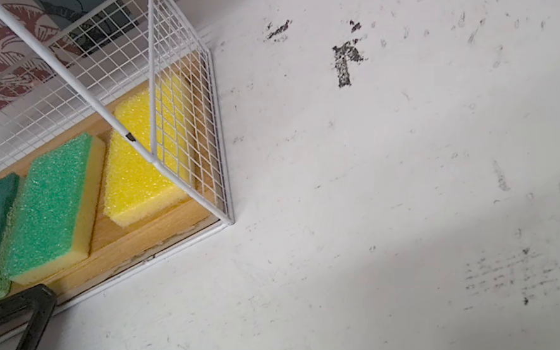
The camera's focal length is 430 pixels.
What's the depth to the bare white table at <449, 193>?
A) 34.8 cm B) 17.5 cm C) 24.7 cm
C

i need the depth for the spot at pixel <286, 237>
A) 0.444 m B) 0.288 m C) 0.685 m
B

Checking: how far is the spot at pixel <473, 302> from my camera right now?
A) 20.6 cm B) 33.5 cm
A

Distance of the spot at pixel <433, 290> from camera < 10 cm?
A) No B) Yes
A

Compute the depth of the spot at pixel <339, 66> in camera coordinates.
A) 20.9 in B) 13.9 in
B

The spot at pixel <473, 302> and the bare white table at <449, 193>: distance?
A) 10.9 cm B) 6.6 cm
B

